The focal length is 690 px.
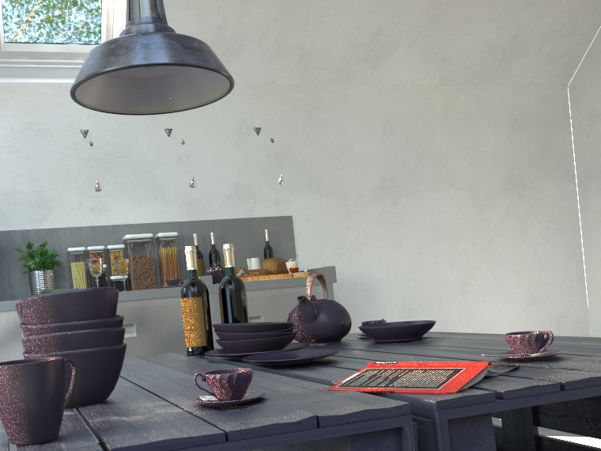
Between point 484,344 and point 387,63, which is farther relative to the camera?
point 387,63

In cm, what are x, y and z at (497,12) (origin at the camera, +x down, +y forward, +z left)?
(-142, 507, -133)

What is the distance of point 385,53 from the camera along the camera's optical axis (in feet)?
16.2

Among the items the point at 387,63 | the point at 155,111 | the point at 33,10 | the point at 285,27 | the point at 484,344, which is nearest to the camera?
the point at 484,344

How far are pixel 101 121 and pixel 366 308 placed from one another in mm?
2149

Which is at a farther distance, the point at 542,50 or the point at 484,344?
the point at 542,50

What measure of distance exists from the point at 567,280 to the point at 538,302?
32cm

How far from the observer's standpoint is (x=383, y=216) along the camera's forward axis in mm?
4986

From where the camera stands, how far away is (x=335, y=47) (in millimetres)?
4766

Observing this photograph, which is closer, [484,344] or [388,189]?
[484,344]

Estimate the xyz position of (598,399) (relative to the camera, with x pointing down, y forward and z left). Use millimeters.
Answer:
(424, 1726, -712)

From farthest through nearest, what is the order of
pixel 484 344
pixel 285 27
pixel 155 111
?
pixel 285 27 > pixel 155 111 > pixel 484 344

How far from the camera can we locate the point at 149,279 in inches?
162

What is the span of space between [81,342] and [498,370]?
2.38ft

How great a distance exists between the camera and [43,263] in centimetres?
380

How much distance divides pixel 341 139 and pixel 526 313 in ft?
6.32

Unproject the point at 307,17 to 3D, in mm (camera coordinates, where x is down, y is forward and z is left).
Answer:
(-1291, 4547, -46)

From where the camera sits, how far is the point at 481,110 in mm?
5420

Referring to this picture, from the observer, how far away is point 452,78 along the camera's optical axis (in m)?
5.31

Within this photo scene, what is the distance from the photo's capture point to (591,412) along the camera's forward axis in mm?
1746

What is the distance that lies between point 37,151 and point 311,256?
189 centimetres

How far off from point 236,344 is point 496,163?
13.2ft

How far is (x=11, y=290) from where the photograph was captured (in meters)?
3.91
